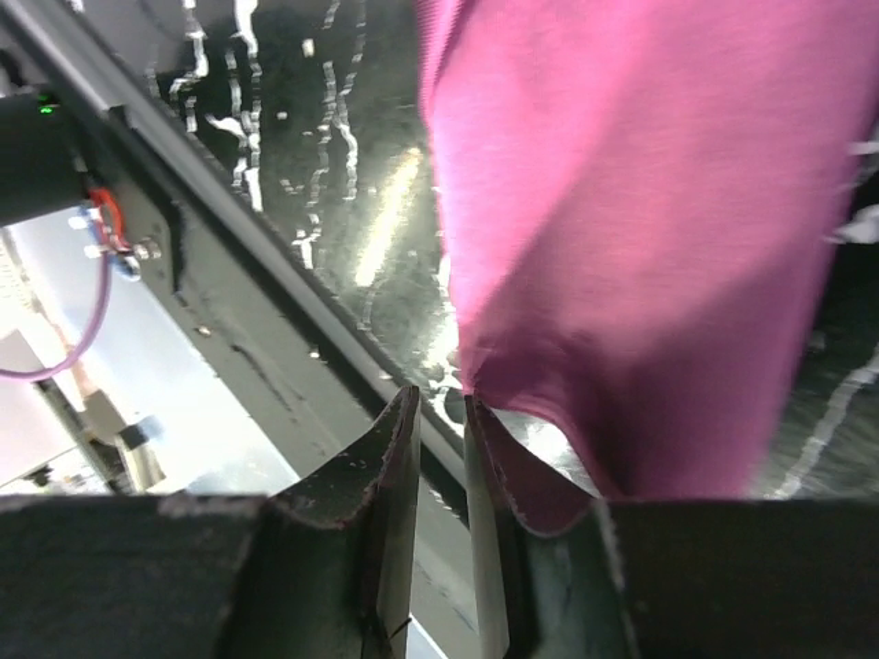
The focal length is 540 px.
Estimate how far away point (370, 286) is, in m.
0.20
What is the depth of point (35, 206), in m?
0.29
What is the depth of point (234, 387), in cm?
33.5
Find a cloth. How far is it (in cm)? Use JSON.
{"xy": [646, 164], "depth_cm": 10.4}
